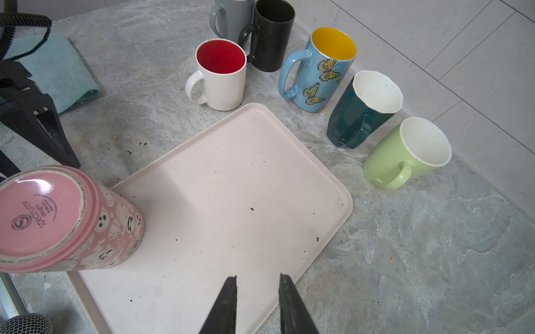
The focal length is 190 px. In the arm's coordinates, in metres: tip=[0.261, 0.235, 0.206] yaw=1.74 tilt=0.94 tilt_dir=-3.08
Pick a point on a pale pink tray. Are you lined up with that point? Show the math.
Pale pink tray: at (242, 203)
Spot straight below the gripper: (235, 283)
Offset right in the picture ≈ 0.005 m
Offset up in the picture ≈ 0.108 m
Picture right, in the arm's axes = (cos(yaw), sin(yaw)) = (cos(1.74), sin(1.74)) = (-0.168, 0.986)
Picture up, in the arm's axes = (-sin(yaw), cos(yaw)) = (-0.986, -0.168)
Move = offset right × picture right + offset up × picture up = 0.005 × (-0.168, 0.986) + 0.108 × (-0.986, -0.168) = (-0.107, -0.013) m
New position = tip + move = (0.261, 0.235) + (-0.107, -0.013) = (0.154, 0.222) m
Distance to move = √((-0.107)² + (-0.013)²) = 0.108 m
Lined up (within 0.02 m)? 0.108 ≥ 0.02, so no
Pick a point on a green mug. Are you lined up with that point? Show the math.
Green mug: at (393, 169)
Spot straight below the gripper: (235, 283)
Offset right in the picture ≈ 0.241 m
Offset up in the picture ≈ 0.151 m
Picture right, in the arm's axes = (cos(yaw), sin(yaw)) = (cos(1.74), sin(1.74)) = (-0.168, 0.986)
Picture up, in the arm's axes = (-sin(yaw), cos(yaw)) = (-0.986, -0.168)
Move = offset right × picture right + offset up × picture up = 0.241 × (-0.168, 0.986) + 0.151 × (-0.986, -0.168) = (-0.189, 0.212) m
New position = tip + move = (0.261, 0.235) + (-0.189, 0.212) = (0.072, 0.447) m
Distance to move = √((-0.189)² + 0.212²) = 0.284 m
Lined up (within 0.02 m)? 0.284 ≥ 0.02, so no
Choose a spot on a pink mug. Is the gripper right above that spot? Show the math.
Pink mug: at (71, 226)
Spot straight below the gripper: (235, 283)
Offset right in the picture ≈ -0.143 m
Offset up in the picture ≈ 0.041 m
Picture right, in the arm's axes = (cos(yaw), sin(yaw)) = (cos(1.74), sin(1.74)) = (-0.168, 0.986)
Picture up, in the arm's axes = (-sin(yaw), cos(yaw)) = (-0.986, -0.168)
Move = offset right × picture right + offset up × picture up = -0.143 × (-0.168, 0.986) + 0.041 × (-0.986, -0.168) = (-0.016, -0.148) m
New position = tip + move = (0.261, 0.235) + (-0.016, -0.148) = (0.245, 0.087) m
Distance to move = √((-0.016)² + (-0.148)²) = 0.149 m
Lined up (within 0.02 m)? 0.149 ≥ 0.02, so no
